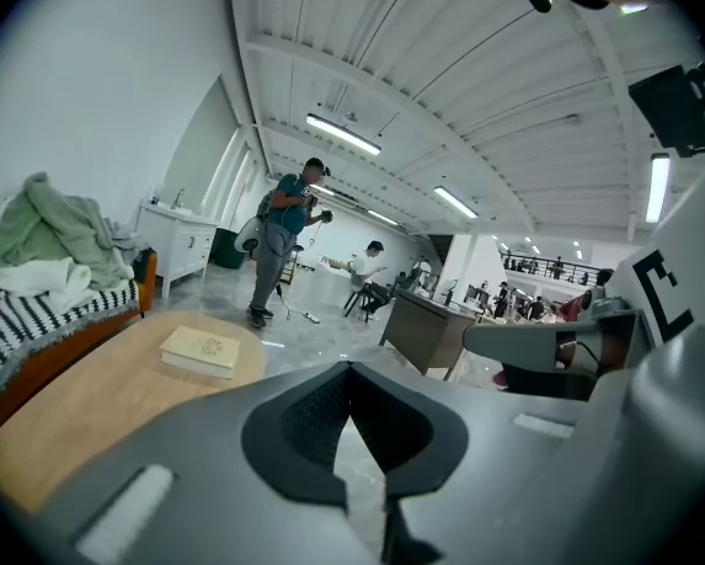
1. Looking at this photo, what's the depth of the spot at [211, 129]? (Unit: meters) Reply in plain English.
In camera coordinates, the spot at [211, 129] has a depth of 1.61 metres.
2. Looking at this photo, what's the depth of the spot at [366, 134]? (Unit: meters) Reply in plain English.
In camera coordinates, the spot at [366, 134] has a depth of 2.42 metres.
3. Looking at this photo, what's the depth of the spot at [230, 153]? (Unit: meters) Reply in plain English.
In camera coordinates, the spot at [230, 153] has a depth of 2.41 metres.
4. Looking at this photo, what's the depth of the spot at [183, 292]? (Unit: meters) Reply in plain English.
In camera coordinates, the spot at [183, 292] has a depth of 1.50 metres.
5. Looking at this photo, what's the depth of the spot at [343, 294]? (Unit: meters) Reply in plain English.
In camera coordinates, the spot at [343, 294] has a depth of 3.16 metres.
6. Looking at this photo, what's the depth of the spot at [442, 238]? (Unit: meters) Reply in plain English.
In camera coordinates, the spot at [442, 238] has a depth of 4.31 metres.
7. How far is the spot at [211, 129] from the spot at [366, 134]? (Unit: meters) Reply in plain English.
The 3D distance between the spot at [211, 129] and the spot at [366, 134] comes to 2.25 metres.
